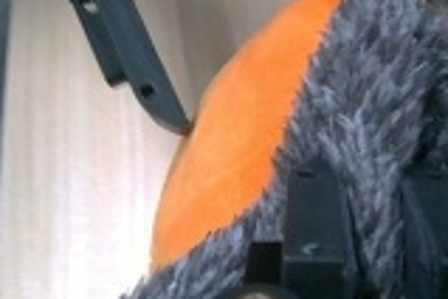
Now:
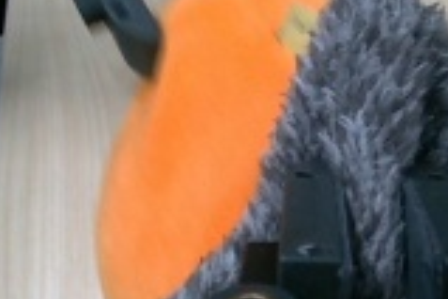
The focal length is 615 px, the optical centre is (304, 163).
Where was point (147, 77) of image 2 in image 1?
moved
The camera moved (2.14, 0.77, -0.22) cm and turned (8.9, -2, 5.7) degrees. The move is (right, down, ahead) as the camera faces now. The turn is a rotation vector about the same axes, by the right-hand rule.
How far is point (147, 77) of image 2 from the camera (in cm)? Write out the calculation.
Match in image 1: it moved, so can't triangulate
Depth ≈ 14.8 cm
